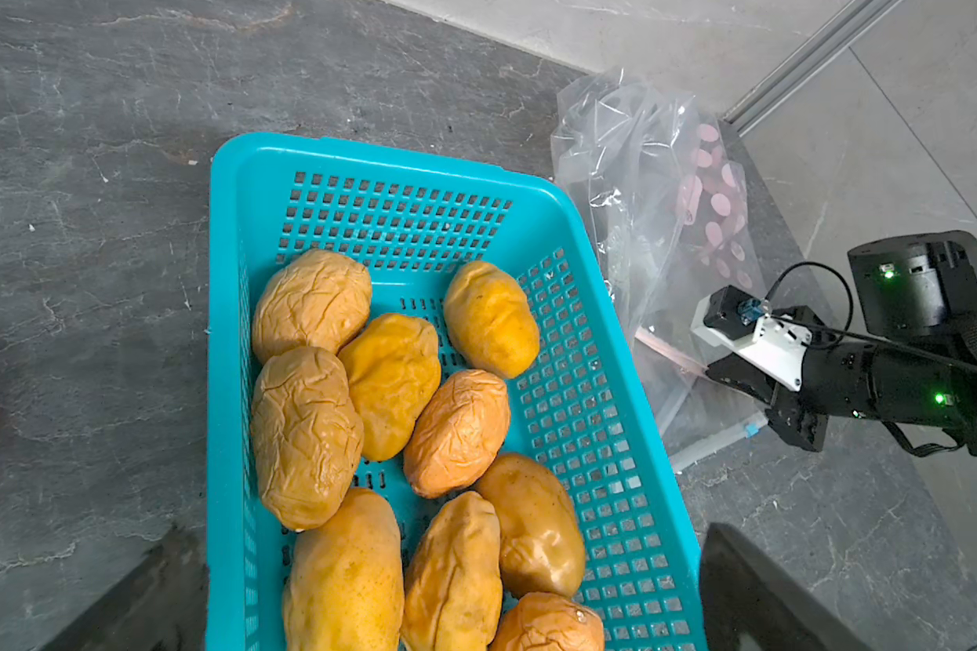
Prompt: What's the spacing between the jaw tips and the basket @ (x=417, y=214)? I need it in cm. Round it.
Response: Roughly 31 cm.

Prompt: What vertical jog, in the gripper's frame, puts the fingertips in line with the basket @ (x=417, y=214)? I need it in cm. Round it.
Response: 6 cm down.

